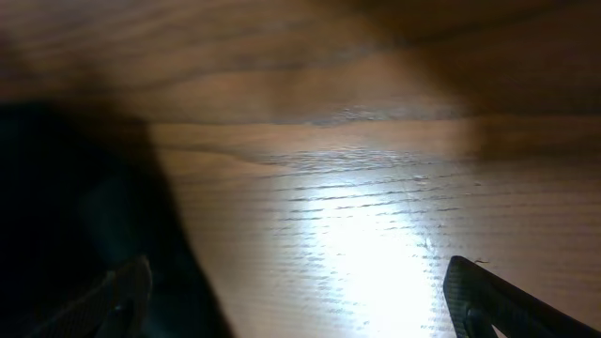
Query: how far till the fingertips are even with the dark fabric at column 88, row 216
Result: In the pointing direction, the distance still to close between the jaws and the dark fabric is 0.073 metres.
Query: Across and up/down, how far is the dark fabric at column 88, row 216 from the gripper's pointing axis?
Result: To line the gripper up with the dark fabric at column 88, row 216 in its own frame, it should move 0.120 metres to the left and 0.026 metres down.
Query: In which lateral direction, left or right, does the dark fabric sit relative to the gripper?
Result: The lateral correction needed for the dark fabric is to the left.
